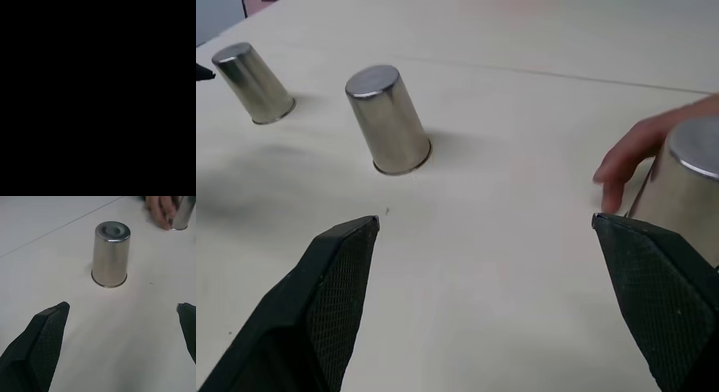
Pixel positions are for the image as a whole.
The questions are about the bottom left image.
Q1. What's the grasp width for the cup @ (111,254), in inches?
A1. 2.0

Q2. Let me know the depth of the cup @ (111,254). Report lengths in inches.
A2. 8.6

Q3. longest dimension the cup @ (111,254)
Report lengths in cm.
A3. 9.7

